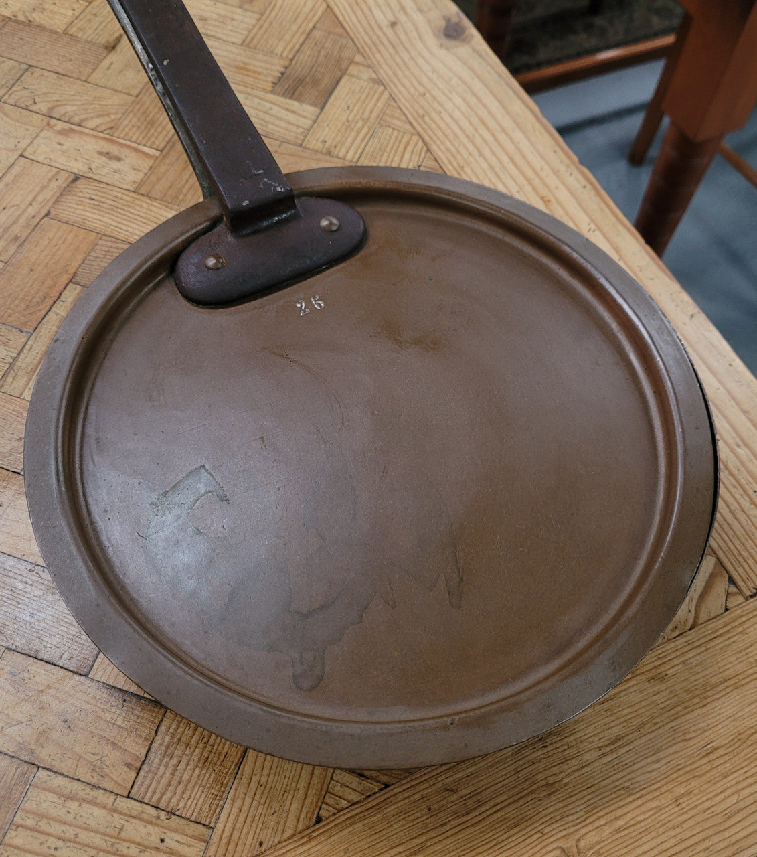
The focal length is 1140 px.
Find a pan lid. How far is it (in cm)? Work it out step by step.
Location: (374, 482)
Edge pixels: (30, 502), (713, 456)
Size in the image = sqrt((713 - 30)^2 + (502 - 456)^2) = 685 px
Physical size: about 27.5 cm
Distance = focal length * physical size / size in the image = 1140 * 27.5 / 685 = 45.8 cm
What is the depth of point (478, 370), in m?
0.480
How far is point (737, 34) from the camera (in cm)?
61.1
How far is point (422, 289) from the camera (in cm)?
49.7
